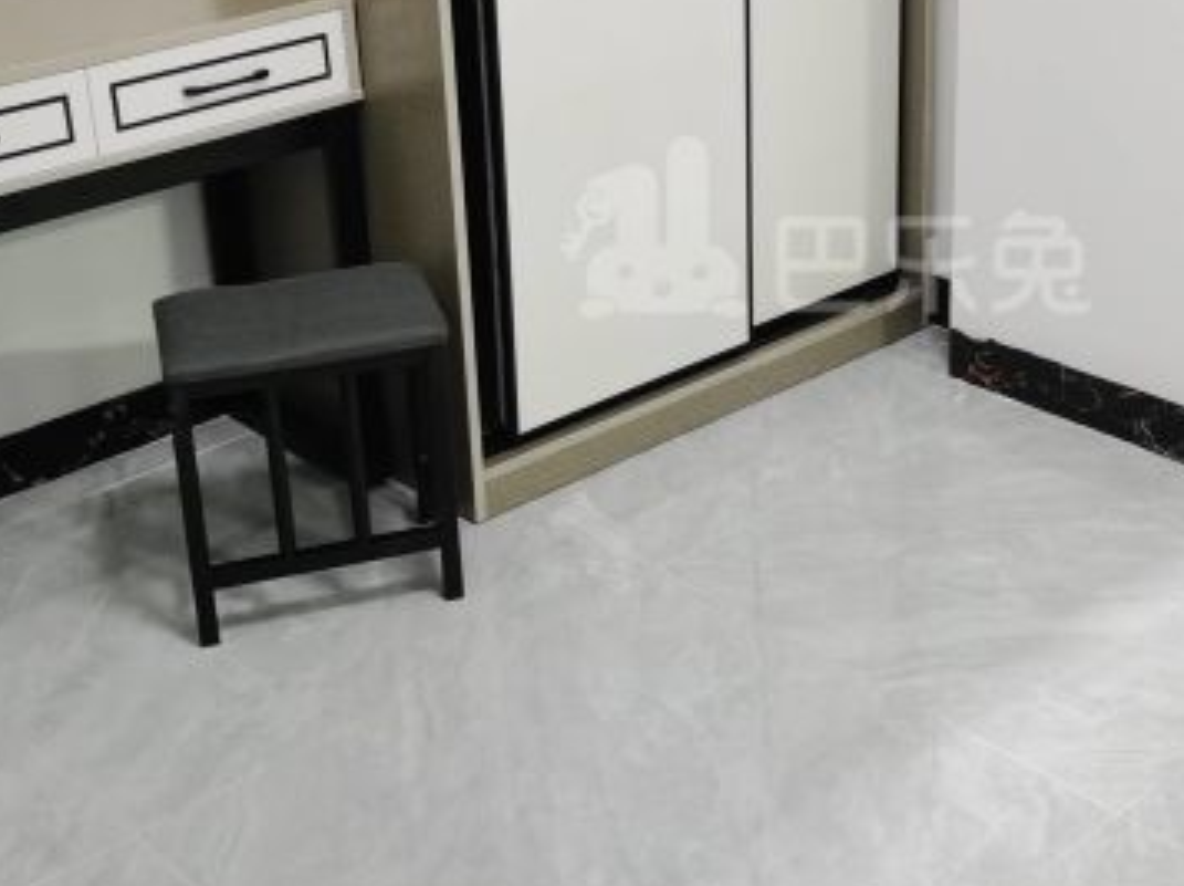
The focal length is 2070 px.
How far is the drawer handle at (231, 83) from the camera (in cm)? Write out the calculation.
Endpoints: (180, 92), (270, 73)
Actual size ≈ 12.3 cm
Apparent size = √((270 − 180)² + (92 − 73)²) = 92 px
Depth = focal length × actual size / apparent size = 2070 × 12.3 / 92 = 276.8 cm
